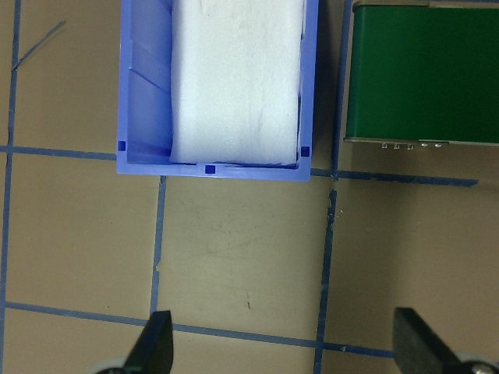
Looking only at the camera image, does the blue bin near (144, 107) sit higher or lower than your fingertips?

higher

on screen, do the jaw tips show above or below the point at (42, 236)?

below

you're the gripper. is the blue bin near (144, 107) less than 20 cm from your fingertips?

nope

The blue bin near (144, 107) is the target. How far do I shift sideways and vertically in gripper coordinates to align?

left 13.6 cm, then up 12.1 cm

